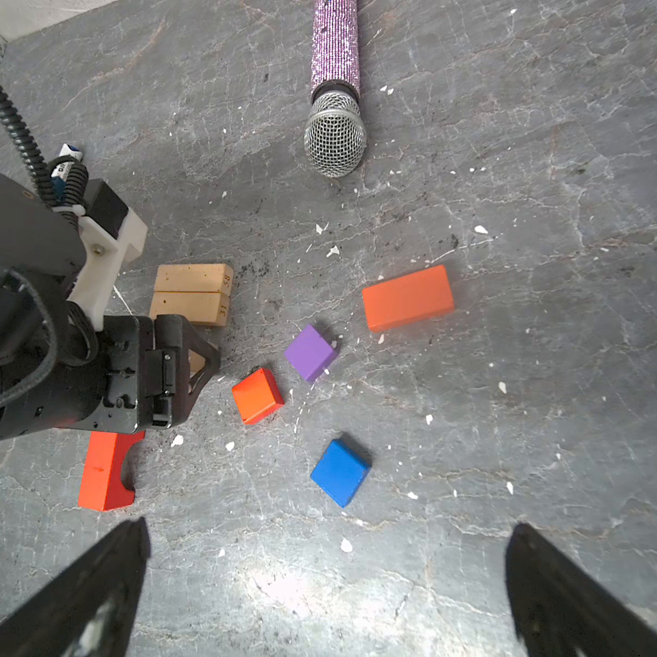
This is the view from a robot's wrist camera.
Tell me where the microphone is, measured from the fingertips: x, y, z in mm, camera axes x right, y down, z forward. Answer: (7, -188, 179)
